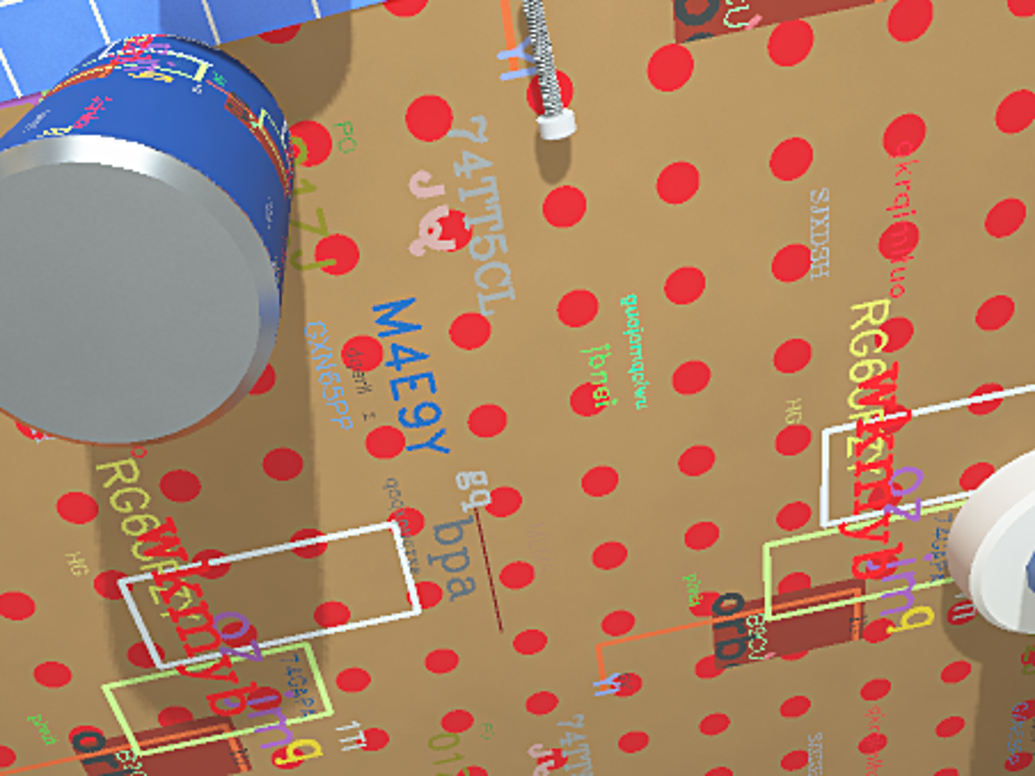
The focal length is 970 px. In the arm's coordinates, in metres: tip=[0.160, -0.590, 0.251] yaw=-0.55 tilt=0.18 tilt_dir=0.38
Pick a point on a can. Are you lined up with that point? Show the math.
Can: pixel (120, 248)
Going straight down, the gripper lands at: (366, 4)
Error right in the picture ≈ -0.055 m
Error up in the picture ≈ -0.028 m
Picture right, in the arm's axes = (cos(yaw), sin(yaw)) = (cos(-0.55), sin(-0.55)) = (0.853, -0.523)
Picture up, in the arm's axes = (-sin(yaw), cos(yaw)) = (0.523, 0.853)
Move = error right × picture right + error up × picture up = -0.055 × (0.853, -0.523) + (-0.028) × (0.523, 0.853) = (-0.062, 0.005) m
New position = tip + move = (0.160, -0.590) + (-0.062, 0.005) = (0.098, -0.585) m
Distance to move = √((-0.062)² + 0.005²) = 0.062 m
Lined up (within 0.02 m)? 0.062 ≥ 0.02, so no
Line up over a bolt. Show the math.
Bolt: pixel (546, 69)
Going straight down, the gripper lands at: (366, 4)
Error right in the picture ≈ 0.053 m
Error up in the picture ≈ -0.019 m
Picture right, in the arm's axes = (cos(yaw), sin(yaw)) = (cos(-0.55), sin(-0.55)) = (0.853, -0.523)
Picture up, in the arm's axes = (-sin(yaw), cos(yaw)) = (0.523, 0.853)
Move = error right × picture right + error up × picture up = 0.053 × (0.853, -0.523) + (-0.019) × (0.523, 0.853) = (0.035, -0.044) m
New position = tip + move = (0.160, -0.590) + (0.035, -0.044) = (0.195, -0.634) m
Distance to move = √(0.035² + (-0.044)²) = 0.056 m
Lined up before the move (within 0.02 m)? 0.056 ≥ 0.02, so no
